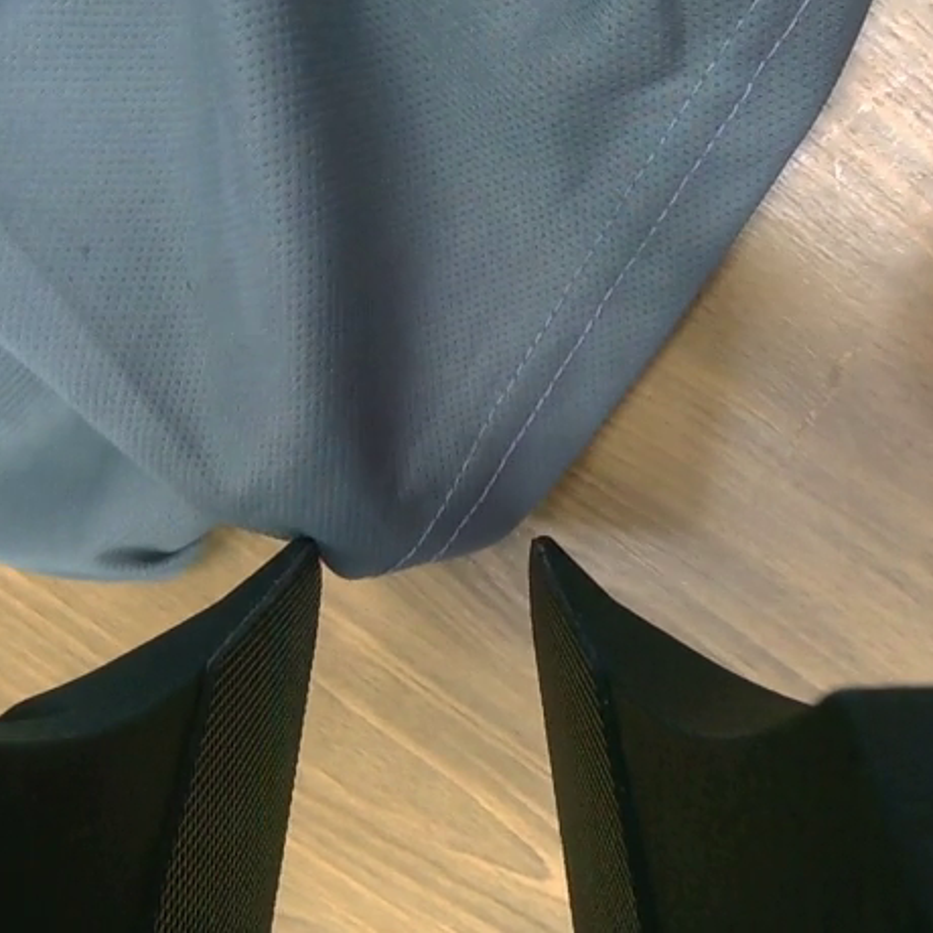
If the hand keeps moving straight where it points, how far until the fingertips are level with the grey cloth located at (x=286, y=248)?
0.7 in.
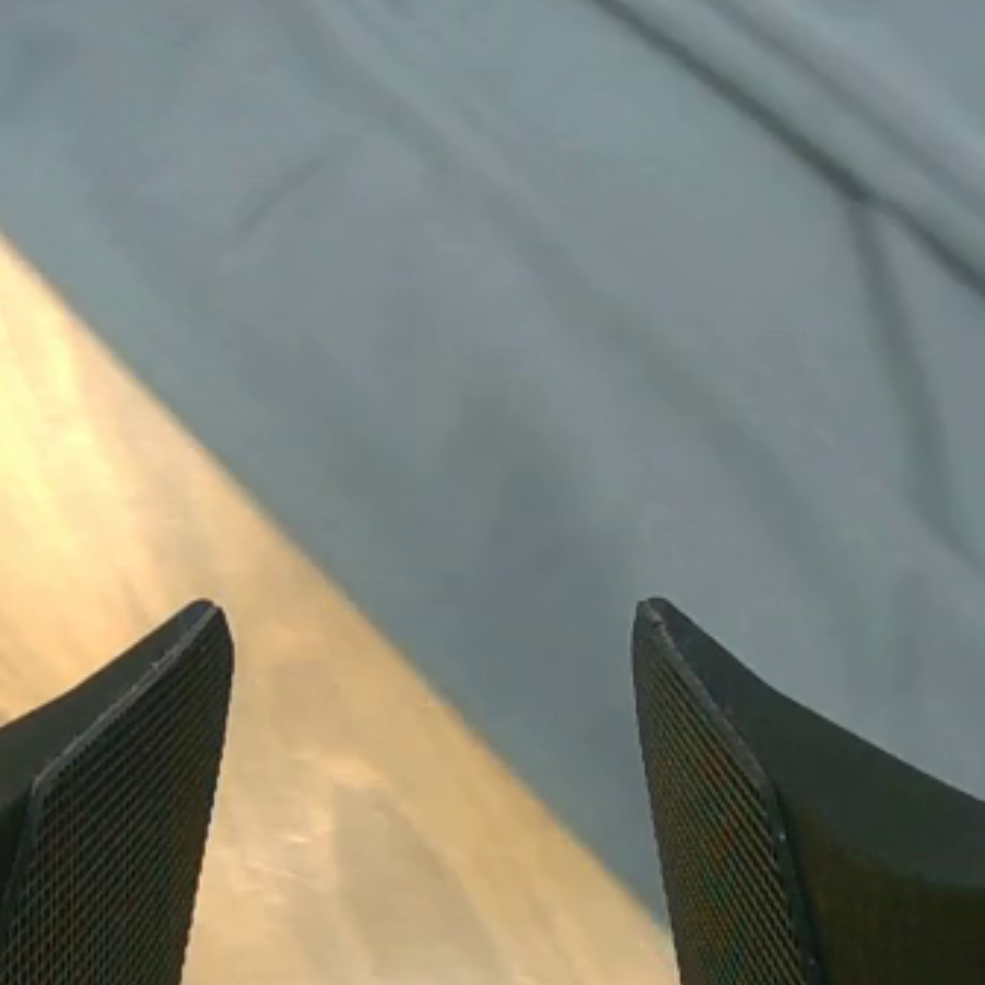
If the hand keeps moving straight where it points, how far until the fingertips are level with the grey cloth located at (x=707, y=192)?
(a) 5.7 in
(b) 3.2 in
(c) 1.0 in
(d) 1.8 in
a
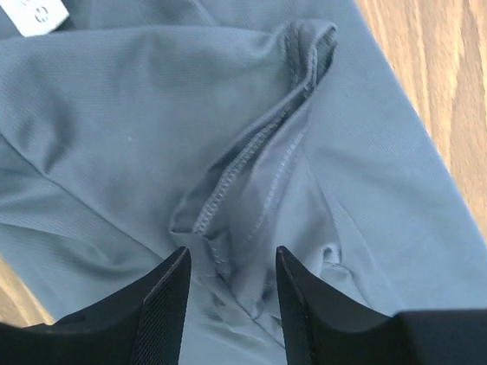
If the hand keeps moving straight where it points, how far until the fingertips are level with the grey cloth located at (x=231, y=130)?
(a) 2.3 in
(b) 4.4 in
a
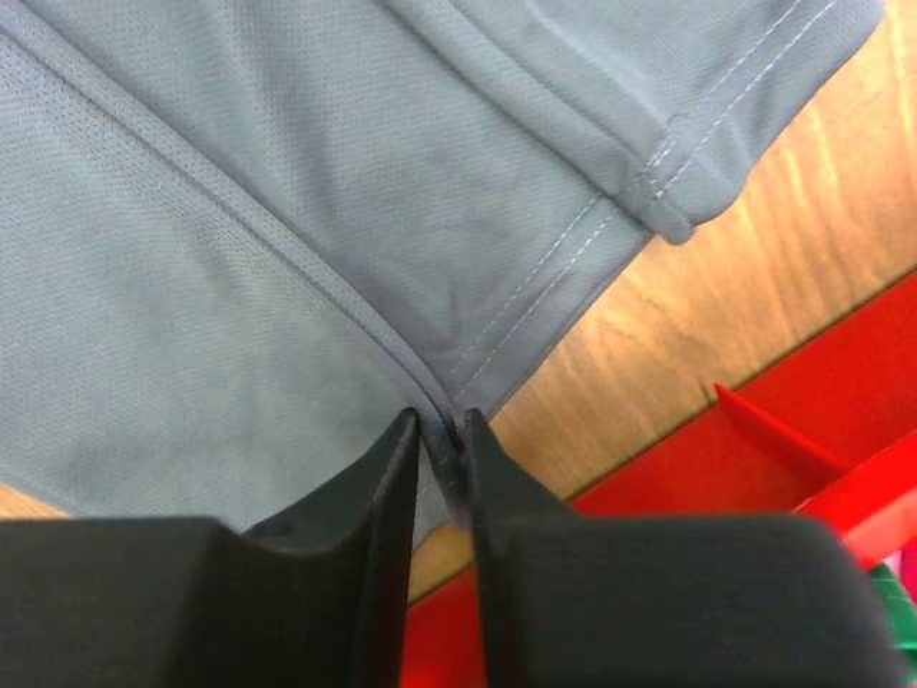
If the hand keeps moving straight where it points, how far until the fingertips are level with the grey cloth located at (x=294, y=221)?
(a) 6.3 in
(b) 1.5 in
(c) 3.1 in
b
